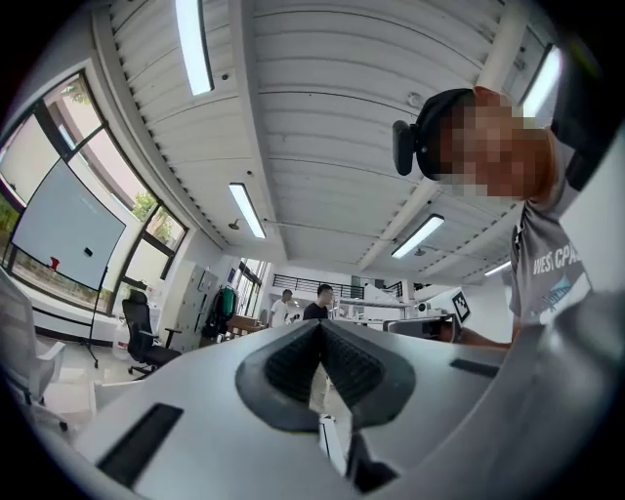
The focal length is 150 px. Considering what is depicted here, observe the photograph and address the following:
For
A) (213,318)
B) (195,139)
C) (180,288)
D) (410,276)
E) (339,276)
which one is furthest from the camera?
(339,276)

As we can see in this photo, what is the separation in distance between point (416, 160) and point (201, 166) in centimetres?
279.4

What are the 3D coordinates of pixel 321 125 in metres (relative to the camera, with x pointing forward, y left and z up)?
(1.170, -0.065, 1.197)

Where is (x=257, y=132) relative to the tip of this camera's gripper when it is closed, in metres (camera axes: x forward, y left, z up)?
(1.028, 0.557, 1.179)

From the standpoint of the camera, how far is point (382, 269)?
3934 millimetres

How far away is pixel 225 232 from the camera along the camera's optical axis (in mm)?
3386

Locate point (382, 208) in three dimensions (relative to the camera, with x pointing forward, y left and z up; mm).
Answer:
(2028, -992, 615)

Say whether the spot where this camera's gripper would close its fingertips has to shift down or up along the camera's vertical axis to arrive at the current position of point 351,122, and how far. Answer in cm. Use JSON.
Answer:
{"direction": "up", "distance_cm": 124.3}

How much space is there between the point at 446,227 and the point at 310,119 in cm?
266.7

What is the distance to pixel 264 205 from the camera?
7.601 feet

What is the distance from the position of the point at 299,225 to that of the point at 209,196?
1.74m

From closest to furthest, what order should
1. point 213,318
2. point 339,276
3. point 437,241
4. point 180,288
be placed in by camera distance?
point 180,288, point 437,241, point 213,318, point 339,276

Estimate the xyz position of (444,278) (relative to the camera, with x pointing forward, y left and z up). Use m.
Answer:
(3.805, -4.162, -0.923)

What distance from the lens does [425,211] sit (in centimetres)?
189.1

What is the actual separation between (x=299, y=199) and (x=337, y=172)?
2.389ft

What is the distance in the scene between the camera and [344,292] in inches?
221.73

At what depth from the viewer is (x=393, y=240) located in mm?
2675

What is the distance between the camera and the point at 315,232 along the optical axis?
2.88 meters

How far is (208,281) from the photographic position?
280.1cm

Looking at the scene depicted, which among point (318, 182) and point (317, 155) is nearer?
point (317, 155)

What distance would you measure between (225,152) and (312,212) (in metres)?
1.52

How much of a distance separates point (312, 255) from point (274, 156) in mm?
2629

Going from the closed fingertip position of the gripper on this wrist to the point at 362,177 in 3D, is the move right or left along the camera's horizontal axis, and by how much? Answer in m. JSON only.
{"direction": "right", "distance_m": 0.569}

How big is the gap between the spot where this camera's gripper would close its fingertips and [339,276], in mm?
5869

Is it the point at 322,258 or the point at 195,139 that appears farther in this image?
the point at 322,258

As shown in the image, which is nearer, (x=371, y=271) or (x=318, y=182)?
(x=318, y=182)

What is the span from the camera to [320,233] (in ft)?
9.49
